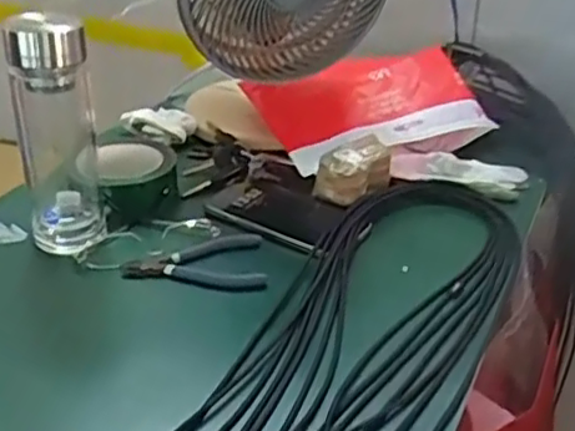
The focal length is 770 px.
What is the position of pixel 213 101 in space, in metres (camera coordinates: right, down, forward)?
(-0.087, -0.135, 0.906)

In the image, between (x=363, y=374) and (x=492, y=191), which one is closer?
(x=363, y=374)

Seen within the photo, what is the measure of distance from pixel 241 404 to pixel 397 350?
13.4 cm

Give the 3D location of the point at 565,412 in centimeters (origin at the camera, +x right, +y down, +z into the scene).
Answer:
(49.8, 35.4, 135.5)

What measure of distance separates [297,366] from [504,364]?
35.1 centimetres

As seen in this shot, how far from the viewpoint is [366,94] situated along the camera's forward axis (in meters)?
0.886

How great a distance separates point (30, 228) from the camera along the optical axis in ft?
2.372

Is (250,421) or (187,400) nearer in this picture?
(250,421)

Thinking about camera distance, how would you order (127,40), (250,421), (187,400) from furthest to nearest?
(127,40) > (187,400) > (250,421)

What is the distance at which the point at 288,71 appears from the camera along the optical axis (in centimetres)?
83.6

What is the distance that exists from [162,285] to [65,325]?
8.8 cm

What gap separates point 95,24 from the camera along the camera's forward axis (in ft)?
4.393

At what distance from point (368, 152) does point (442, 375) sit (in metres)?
0.276

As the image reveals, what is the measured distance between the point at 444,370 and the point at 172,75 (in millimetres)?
902

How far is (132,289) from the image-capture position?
0.665 meters

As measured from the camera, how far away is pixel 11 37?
61.7cm

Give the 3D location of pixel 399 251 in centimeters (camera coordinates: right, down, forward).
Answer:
(10.7, 3.4, 72.5)

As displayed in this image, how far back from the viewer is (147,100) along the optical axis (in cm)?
143.5

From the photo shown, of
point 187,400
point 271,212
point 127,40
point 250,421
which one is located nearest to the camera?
point 250,421

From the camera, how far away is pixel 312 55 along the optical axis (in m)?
0.841

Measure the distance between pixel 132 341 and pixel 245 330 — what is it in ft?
0.315

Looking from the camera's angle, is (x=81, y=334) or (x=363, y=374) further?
(x=81, y=334)

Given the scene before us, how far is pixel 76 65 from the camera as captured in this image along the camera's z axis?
0.635 meters
